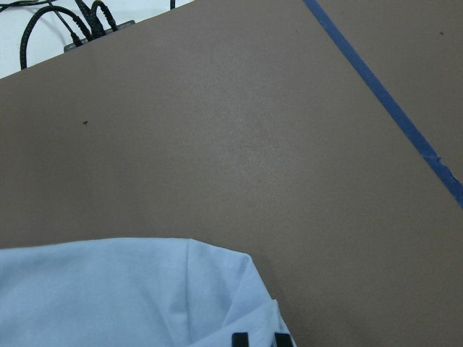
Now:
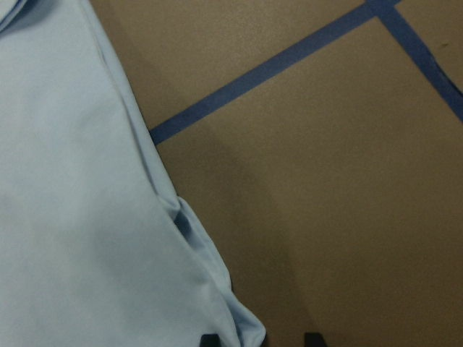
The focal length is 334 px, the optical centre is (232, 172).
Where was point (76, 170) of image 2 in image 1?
out of view
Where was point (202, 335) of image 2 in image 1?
out of view
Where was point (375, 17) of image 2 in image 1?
out of view
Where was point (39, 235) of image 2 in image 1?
out of view
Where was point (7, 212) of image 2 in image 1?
out of view
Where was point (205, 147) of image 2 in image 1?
out of view
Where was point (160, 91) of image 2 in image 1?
out of view
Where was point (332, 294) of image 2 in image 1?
out of view
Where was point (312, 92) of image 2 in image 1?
out of view
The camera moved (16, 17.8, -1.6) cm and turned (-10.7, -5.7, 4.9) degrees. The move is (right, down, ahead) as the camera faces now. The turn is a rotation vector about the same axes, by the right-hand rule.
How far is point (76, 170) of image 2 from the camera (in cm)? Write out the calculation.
In image 1: out of view, so can't triangulate
Depth by eye ~ 18.5 cm
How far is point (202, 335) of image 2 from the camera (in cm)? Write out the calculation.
In image 1: out of view, so can't triangulate
Depth by eye ~ 15.9 cm
